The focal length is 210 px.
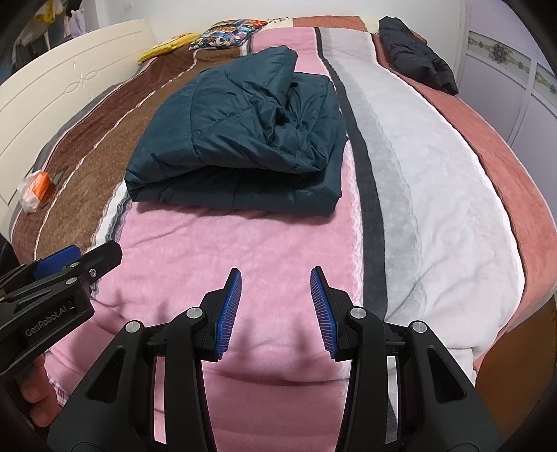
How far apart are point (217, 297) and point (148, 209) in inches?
9.99

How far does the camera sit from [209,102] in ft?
0.693

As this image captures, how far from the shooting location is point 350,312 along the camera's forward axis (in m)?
0.075

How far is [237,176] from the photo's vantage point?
0.779ft

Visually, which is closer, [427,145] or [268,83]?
[268,83]

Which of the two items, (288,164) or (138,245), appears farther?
(138,245)

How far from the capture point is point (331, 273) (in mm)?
221

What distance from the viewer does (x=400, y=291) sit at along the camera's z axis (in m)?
0.196

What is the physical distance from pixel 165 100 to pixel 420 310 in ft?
1.481

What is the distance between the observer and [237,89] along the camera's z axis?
0.215m

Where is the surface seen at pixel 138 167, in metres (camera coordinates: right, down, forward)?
(-0.174, -0.070, 0.220)

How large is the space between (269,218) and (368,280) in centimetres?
13.8

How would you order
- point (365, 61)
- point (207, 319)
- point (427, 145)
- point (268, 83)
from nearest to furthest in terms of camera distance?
point (207, 319) < point (268, 83) < point (427, 145) < point (365, 61)

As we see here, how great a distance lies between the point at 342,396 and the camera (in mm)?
148

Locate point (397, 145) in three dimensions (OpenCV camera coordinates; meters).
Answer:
(0.223, -0.141, 0.322)

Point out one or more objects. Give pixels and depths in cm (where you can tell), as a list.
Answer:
- black padded garment (417, 56)
- dark teal quilted jacket (240, 142): 19.1 cm

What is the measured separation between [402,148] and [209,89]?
330 millimetres

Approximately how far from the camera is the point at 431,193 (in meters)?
0.255
